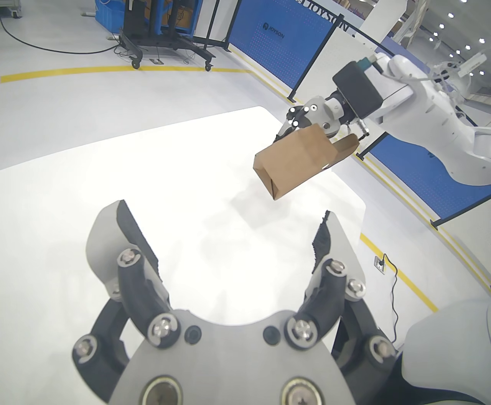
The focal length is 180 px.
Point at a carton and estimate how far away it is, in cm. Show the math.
Pixel: (300, 161)
Edges: (292, 131), (317, 173)
Span in pixels = sqrt((317 - 292)**2 + (173 - 131)**2) = 49 px
Physical span ~ 8.0 cm
Distance from the camera = focal length * physical span / span in pixels = 180 * 8.0 / 49 = 29.4 cm
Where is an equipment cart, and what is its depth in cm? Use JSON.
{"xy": [160, 34], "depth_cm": 198.3}
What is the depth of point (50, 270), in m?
0.216
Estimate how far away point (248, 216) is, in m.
0.412
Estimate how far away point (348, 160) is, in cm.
246.0
